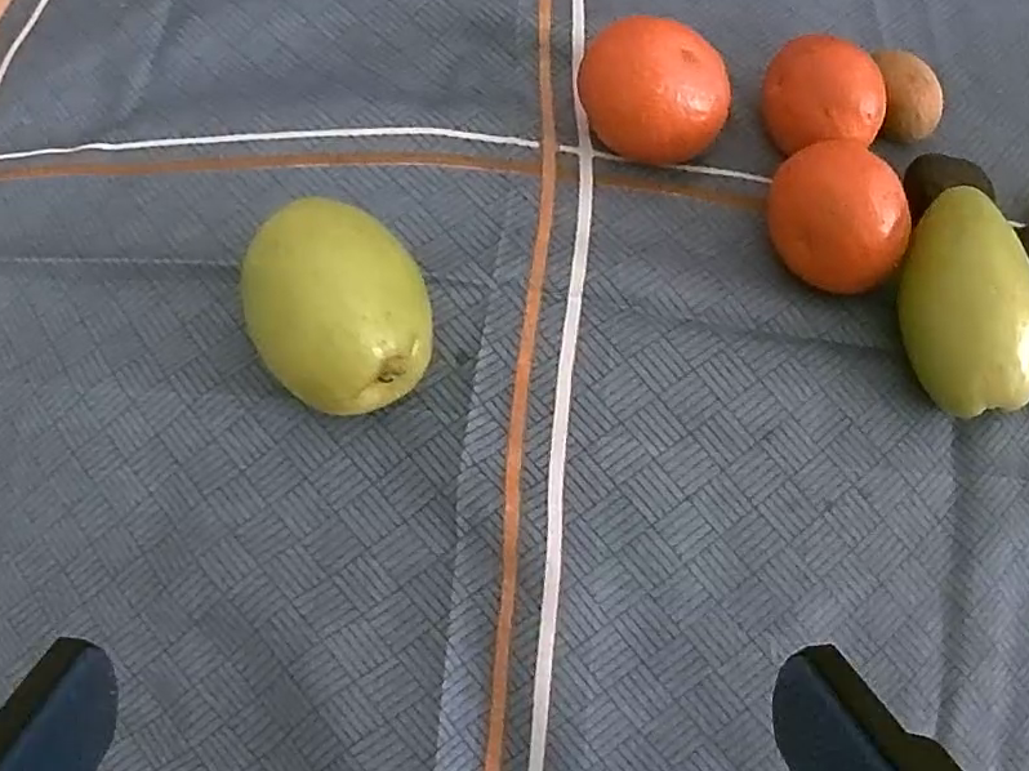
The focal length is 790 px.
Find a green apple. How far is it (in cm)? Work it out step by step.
Location: (334, 293)
Edges: (281, 209), (389, 403)
Size in pixels = sqrt((389 - 281)^2 + (403 - 209)^2) = 222 px
Physical size: about 4.7 cm
Depth = focal length * physical size / size in pixels = 790 * 4.7 / 222 = 16.7 cm
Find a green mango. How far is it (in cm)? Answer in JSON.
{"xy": [972, 316], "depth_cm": 13.9}
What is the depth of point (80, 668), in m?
0.091
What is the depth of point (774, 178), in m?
0.166
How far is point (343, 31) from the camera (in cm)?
21.1
